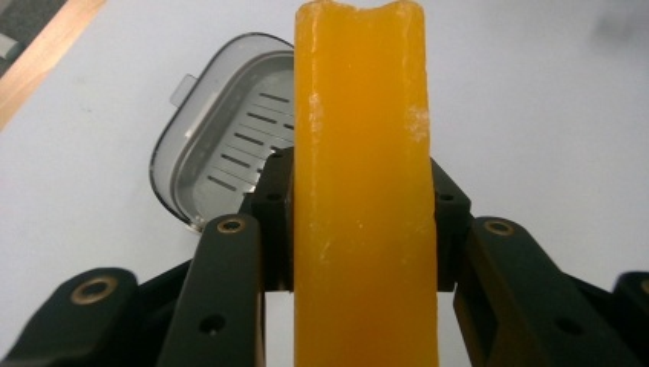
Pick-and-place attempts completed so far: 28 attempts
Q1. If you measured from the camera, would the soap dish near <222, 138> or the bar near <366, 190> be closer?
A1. The bar is closer to the camera.

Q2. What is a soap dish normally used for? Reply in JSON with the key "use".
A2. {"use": "holding a bar of soap and letting water drain off it"}

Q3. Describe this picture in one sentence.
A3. A black gripper holds an orange, waxy-looking bar above a white surface, with a clear and grey slotted dish lying behind it.

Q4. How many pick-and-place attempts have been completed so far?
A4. So far, 28 attempts have been completed.

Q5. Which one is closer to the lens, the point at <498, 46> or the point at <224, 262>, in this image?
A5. The point at <224, 262> sits closer.

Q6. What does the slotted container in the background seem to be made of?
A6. It seems to be made of plastic.

